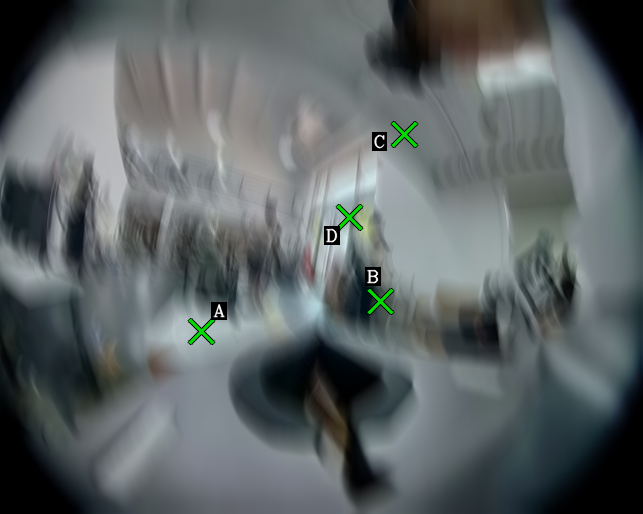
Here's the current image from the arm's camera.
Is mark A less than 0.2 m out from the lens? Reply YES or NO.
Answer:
NO
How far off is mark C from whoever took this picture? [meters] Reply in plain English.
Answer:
Looking through the camera, mark C is about 1.51 m away.
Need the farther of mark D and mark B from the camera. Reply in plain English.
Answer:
Of mark D and mark B, the more remote from the camera is mark D.
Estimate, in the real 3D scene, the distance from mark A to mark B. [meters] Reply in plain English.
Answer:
The distance separating mark A and mark B is roughly 2.67 m.
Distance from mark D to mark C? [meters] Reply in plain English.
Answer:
The straight-line distance between mark C and mark D is 2.97 m.
